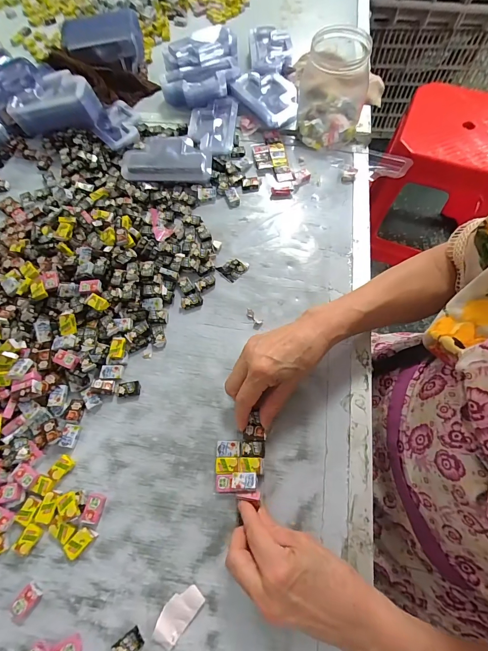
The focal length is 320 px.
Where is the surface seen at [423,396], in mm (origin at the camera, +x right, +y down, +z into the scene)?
(194, 77, 348)

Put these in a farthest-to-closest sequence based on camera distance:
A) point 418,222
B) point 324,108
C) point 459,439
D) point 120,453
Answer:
1. point 418,222
2. point 324,108
3. point 120,453
4. point 459,439

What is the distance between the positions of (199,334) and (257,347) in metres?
0.112

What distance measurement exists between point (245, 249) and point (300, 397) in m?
0.225

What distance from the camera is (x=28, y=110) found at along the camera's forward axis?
52.4 centimetres

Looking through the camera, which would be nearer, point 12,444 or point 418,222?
point 12,444

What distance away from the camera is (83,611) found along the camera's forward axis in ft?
1.049

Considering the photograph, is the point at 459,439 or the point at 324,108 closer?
the point at 459,439

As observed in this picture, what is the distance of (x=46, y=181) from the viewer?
1.773 feet

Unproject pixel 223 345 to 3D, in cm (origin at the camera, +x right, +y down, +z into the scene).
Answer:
(-2.7, 2.6, 42.3)

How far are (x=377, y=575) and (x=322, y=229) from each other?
0.453 metres

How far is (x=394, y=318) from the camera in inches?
14.56

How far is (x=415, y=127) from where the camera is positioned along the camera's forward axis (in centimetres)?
79.2

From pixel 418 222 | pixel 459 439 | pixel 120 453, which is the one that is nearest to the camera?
pixel 459 439

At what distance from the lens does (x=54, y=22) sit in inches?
28.35

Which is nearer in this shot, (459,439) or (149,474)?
(459,439)

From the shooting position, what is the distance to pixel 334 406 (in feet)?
1.256

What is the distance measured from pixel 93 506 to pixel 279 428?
21.8 cm

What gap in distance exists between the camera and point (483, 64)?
1.152 meters

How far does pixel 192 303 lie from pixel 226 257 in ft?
0.284

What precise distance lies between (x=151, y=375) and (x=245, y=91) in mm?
507

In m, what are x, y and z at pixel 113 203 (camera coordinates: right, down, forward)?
(-0.201, -0.189, 0.496)

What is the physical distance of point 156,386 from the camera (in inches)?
15.94
